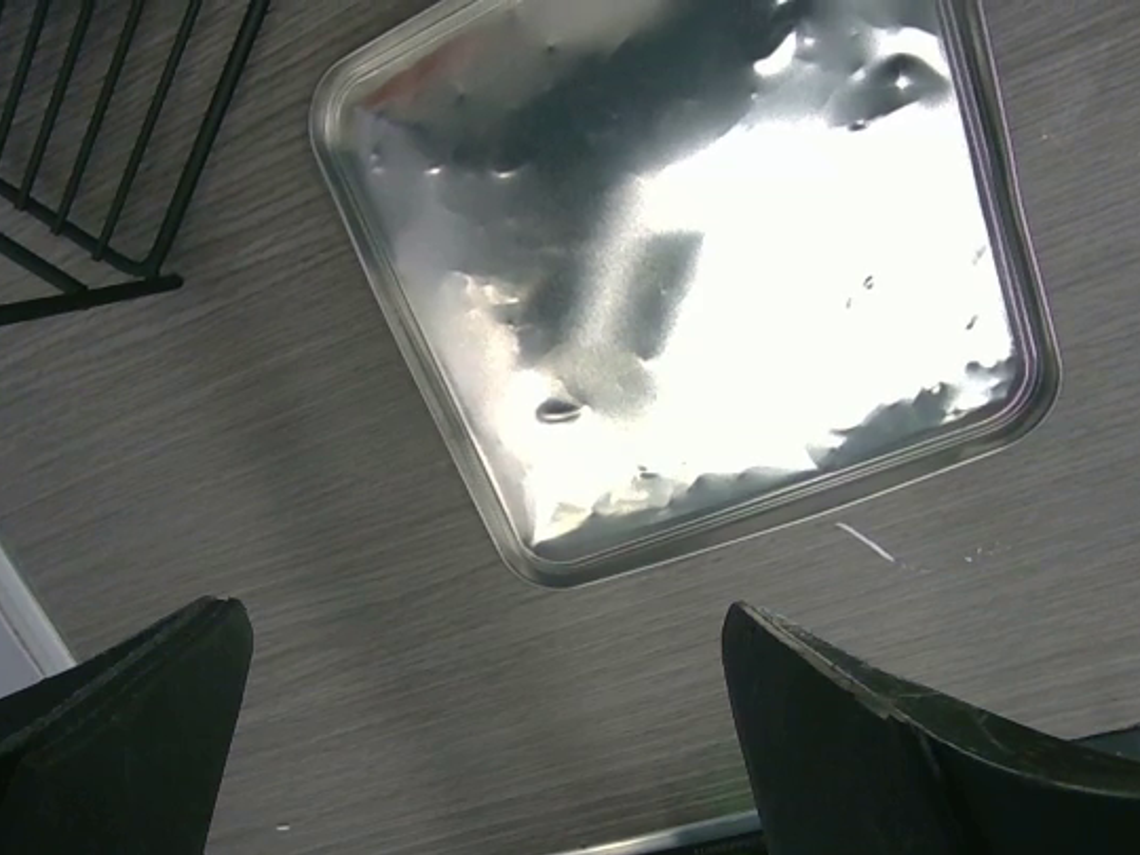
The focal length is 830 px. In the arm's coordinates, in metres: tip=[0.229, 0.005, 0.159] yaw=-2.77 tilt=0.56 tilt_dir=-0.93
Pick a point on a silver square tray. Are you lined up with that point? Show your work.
Silver square tray: pixel (695, 252)
Where the gripper would land: (558, 425)
Gap right in the image ≈ 0.042 m
Gap up in the image ≈ 0.058 m
Image right, in the arm's axes = (cos(yaw), sin(yaw)) = (cos(-2.77), sin(-2.77)) = (-0.932, -0.363)
Image up, in the arm's axes = (-sin(yaw), cos(yaw)) = (0.363, -0.932)
Move = gap right * image right + gap up * image up = 0.042 * (-0.932, -0.363) + 0.058 * (0.363, -0.932) = (-0.018, -0.069) m
Goal = tip + move = (0.229, 0.005) + (-0.018, -0.069) = (0.211, -0.064) m
Length of the move = sqrt((-0.018)^2 + (-0.069)^2) = 0.071 m
Lined up (within 0.02 m)? 0.071 >= 0.02, so no
